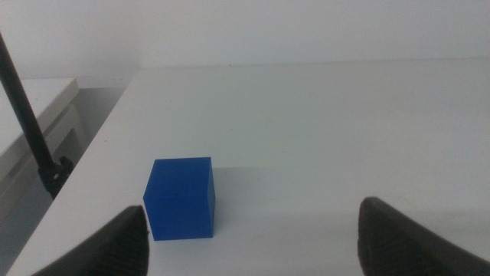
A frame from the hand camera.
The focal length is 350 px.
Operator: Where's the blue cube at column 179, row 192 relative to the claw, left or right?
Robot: left
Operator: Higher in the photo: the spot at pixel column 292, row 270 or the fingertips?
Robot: the fingertips
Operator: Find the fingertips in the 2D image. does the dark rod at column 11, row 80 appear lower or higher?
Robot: higher
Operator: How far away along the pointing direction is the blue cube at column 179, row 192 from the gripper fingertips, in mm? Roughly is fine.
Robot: 136 mm
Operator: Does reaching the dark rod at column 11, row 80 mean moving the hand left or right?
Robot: left
